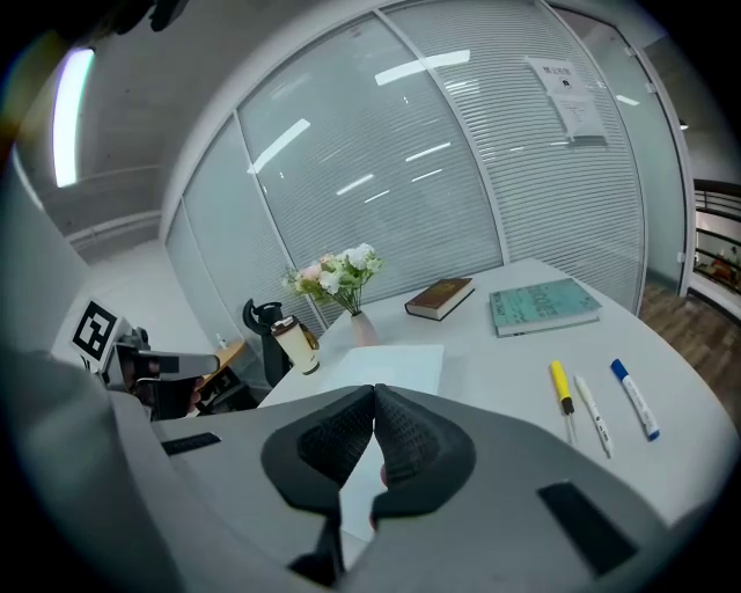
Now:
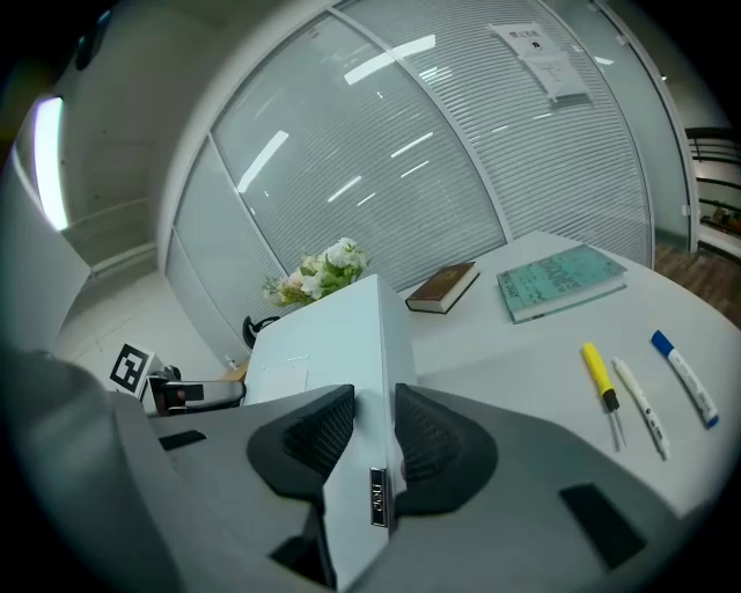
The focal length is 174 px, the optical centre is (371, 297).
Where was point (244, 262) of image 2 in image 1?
[247, 242]
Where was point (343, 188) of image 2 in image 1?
[354, 183]
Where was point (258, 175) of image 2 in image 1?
[274, 158]
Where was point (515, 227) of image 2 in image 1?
[513, 246]
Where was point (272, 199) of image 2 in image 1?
[286, 183]
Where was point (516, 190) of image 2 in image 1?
[520, 213]
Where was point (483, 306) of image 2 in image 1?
[473, 318]
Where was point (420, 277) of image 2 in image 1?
[420, 283]
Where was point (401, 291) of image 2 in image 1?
[400, 294]
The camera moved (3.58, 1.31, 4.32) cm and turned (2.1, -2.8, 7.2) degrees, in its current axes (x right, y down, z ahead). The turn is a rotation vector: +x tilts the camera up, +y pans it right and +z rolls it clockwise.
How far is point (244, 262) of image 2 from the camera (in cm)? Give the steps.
Same point in image 1: (247, 242)
Lens distortion: too large to triangulate
Depth: about 106.4 cm
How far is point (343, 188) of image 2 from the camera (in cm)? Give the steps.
Same point in image 1: (354, 183)
Lens distortion: too large to triangulate
Depth: about 72.7 cm
